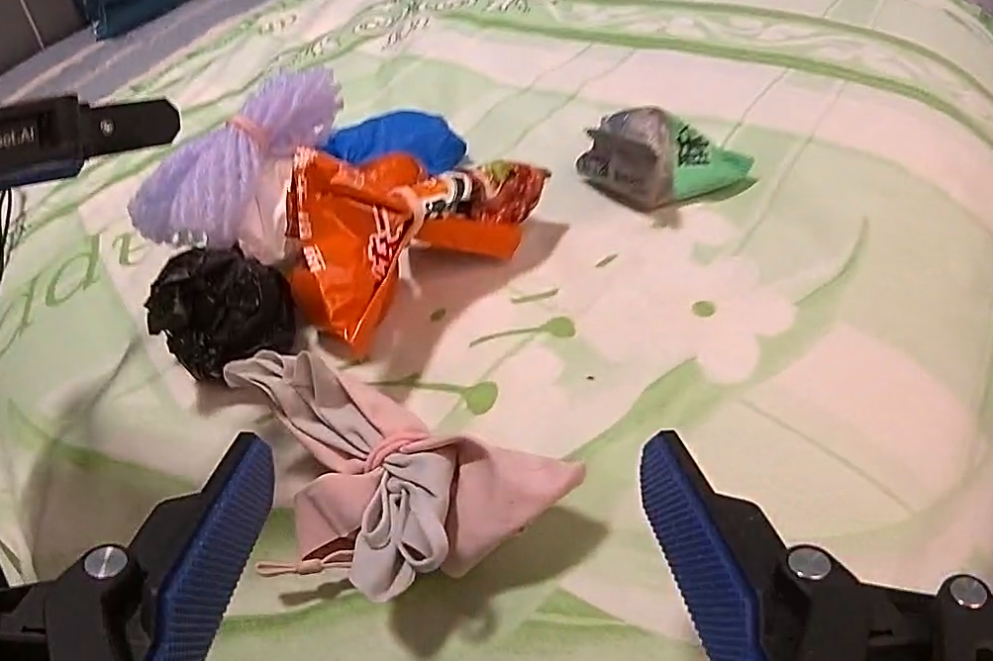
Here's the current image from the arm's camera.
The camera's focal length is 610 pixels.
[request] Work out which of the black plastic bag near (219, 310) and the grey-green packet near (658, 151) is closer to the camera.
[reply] the black plastic bag
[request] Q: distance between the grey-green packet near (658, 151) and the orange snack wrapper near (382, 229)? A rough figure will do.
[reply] Estimated: 13cm.
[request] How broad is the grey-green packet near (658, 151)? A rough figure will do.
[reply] Maybe 7cm.
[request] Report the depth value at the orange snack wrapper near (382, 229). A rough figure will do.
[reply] 24cm or so.
